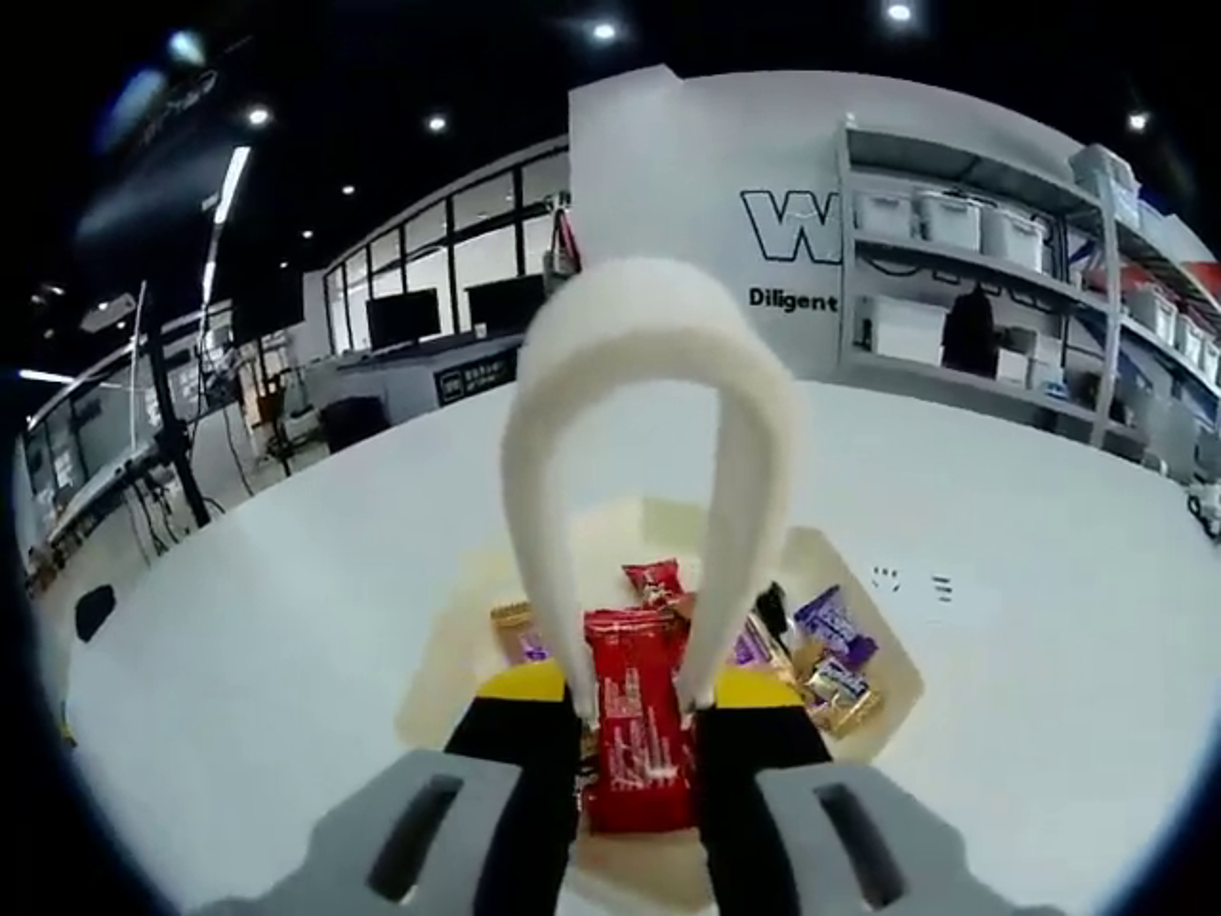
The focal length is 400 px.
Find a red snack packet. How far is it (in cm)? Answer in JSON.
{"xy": [655, 581], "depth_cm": 19.8}
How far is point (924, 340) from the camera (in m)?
1.415
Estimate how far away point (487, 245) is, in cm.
311.8
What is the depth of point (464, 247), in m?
3.210
